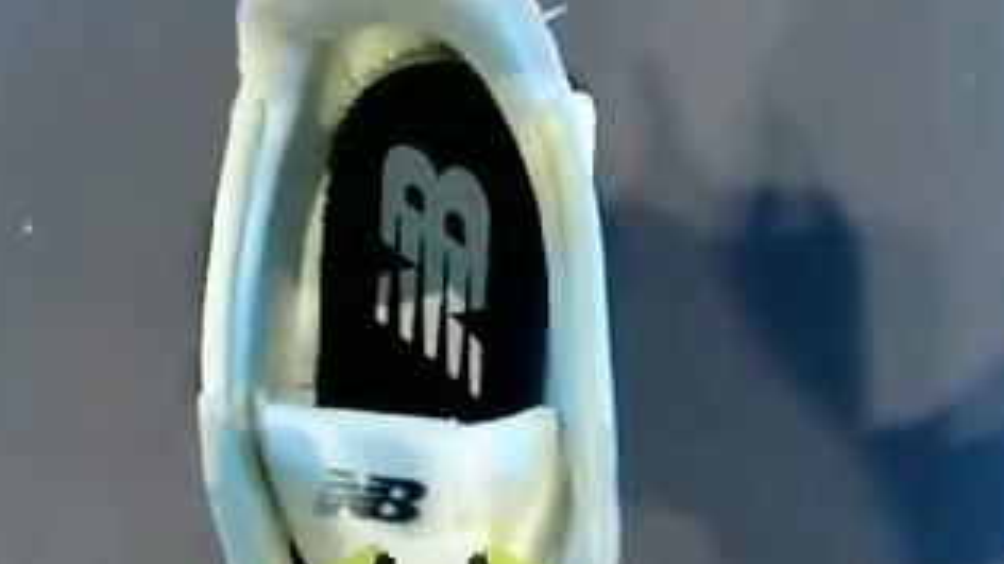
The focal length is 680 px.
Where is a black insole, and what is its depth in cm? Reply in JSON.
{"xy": [428, 243], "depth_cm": 16.3}
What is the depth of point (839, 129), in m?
0.193
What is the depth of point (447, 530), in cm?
11.3
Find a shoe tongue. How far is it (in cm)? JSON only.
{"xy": [428, 492], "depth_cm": 11.2}
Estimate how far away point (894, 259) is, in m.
0.195
